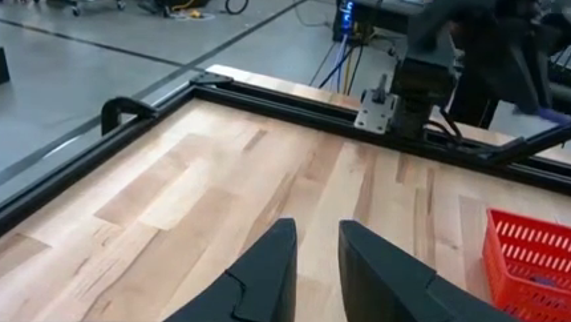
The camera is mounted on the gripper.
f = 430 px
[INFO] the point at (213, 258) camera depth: 43 cm.
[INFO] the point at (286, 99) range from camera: 76 cm.
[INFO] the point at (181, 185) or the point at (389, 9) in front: The point at (181, 185).
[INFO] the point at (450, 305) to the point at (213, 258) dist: 38 cm.
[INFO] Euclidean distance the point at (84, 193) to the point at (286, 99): 39 cm.
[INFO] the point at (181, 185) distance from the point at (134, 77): 255 cm.
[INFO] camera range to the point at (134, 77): 285 cm.
